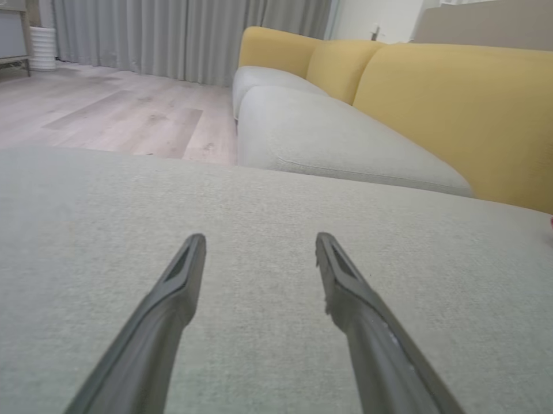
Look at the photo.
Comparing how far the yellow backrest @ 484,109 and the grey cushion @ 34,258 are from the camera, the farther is the yellow backrest.
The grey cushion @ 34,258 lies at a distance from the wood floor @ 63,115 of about 179.2 centimeters.
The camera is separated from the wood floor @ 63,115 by 153.2 centimeters.
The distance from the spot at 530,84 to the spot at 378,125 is 40.6 centimeters.
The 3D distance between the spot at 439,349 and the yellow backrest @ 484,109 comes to 82.0 centimeters.
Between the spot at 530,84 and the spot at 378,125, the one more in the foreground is the spot at 530,84.
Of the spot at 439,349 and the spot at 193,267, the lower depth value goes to the spot at 193,267.
